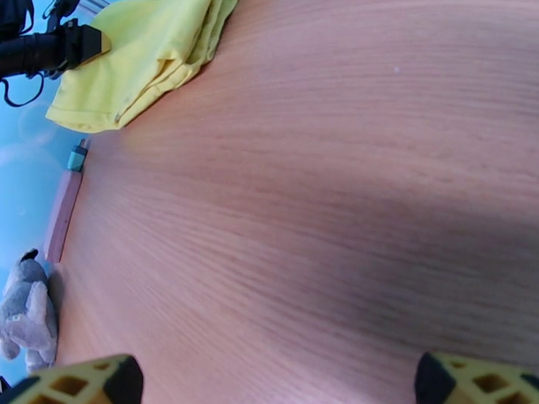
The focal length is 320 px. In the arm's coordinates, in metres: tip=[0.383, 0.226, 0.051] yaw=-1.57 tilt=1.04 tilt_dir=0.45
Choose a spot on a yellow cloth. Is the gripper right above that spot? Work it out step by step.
Yellow cloth: pixel (182, 36)
Going straight down, the gripper lands at: (343, 369)
Error right in the picture ≈ -0.118 m
Error up in the picture ≈ 0.278 m
Picture right, in the arm's axes = (cos(yaw), sin(yaw)) = (cos(-1.57), sin(-1.57)) = (0.001, -1.000)
Picture up, in the arm's axes = (-sin(yaw), cos(yaw)) = (1.000, 0.001)
Move = error right * picture right + error up * picture up = -0.118 * (0.001, -1.000) + 0.278 * (1.000, 0.001) = (0.278, 0.118) m
Goal = tip + move = (0.383, 0.226) + (0.278, 0.118) = (0.661, 0.344) m
Length of the move = sqrt(0.278^2 + 0.118^2) = 0.302 m
Lined up (within 0.02 m)? 0.302 >= 0.02, so no
